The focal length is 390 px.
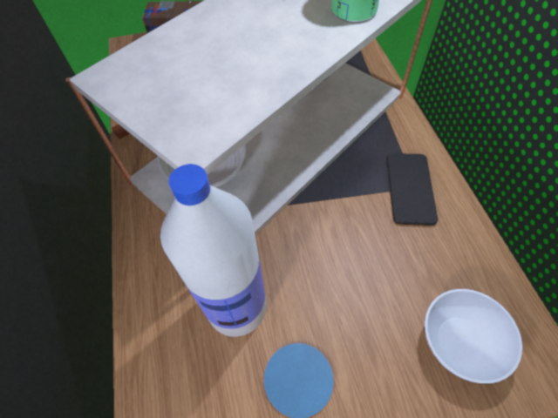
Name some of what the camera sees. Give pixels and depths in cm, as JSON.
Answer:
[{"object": "coaster", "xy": [298, 380], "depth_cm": 50.4}, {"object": "bowl", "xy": [472, 336], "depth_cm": 52.8}, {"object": "phone", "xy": [411, 190], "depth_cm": 65.3}, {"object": "bottle", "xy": [214, 252], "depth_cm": 33.7}]

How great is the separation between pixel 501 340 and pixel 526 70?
64.8 cm

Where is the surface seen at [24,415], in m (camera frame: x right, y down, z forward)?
(-0.333, 0.271, 0.505)

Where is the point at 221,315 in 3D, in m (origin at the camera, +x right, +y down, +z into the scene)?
(-0.068, 0.127, 0.458)

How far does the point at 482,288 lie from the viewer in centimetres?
56.7

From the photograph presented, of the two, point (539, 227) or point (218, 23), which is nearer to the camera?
point (218, 23)

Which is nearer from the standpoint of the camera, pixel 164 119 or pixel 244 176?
pixel 164 119

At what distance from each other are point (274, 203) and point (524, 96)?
2.176 feet

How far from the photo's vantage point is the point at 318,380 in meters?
0.50

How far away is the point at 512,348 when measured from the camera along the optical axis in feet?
1.62

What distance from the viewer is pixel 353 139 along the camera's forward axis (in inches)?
28.31

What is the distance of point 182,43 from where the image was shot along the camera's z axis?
53.3 centimetres

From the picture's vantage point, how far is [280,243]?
2.025 ft

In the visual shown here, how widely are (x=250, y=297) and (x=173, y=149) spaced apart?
190mm

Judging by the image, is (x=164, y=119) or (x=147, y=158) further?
(x=147, y=158)

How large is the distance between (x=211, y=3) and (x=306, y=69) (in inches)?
8.28

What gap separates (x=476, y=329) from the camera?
0.53m

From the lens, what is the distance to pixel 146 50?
526 mm
